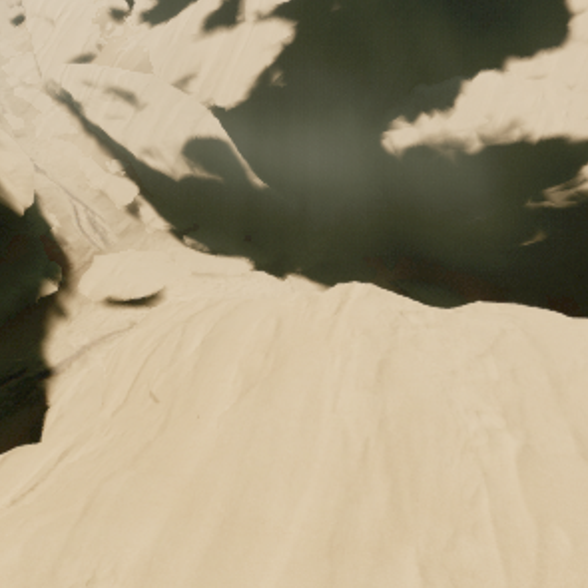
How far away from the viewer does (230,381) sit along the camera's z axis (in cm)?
1398

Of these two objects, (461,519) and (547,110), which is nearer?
(461,519)

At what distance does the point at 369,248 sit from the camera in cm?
3485

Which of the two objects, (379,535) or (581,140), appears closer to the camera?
(379,535)

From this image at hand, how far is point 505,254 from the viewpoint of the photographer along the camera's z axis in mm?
32921

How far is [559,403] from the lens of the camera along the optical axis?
41.0 feet

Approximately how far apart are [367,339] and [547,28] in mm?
25214

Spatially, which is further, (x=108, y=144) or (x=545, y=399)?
(x=108, y=144)

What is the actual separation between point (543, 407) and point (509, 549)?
119 inches

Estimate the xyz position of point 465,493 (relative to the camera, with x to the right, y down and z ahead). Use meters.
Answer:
(2.27, 2.67, 10.55)

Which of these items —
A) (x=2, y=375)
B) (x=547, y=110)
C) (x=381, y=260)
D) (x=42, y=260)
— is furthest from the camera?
(x=381, y=260)

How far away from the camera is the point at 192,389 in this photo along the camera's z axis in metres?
15.8

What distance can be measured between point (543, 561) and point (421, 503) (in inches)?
59.5

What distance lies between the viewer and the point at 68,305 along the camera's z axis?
24.3m

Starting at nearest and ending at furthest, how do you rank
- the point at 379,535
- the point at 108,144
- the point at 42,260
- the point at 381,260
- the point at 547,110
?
the point at 379,535
the point at 42,260
the point at 547,110
the point at 108,144
the point at 381,260

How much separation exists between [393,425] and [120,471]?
4479 millimetres

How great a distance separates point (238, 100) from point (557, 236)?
15410 millimetres

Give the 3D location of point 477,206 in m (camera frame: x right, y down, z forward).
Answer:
(8.29, -4.39, 32.06)

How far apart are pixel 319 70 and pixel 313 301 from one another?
19073 millimetres

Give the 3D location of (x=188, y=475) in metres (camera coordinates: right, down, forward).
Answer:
(-1.85, 2.94, 11.33)

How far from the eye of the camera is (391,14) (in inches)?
1229

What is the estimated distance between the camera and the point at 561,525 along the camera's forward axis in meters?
10.4

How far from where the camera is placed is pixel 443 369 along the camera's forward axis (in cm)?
1270
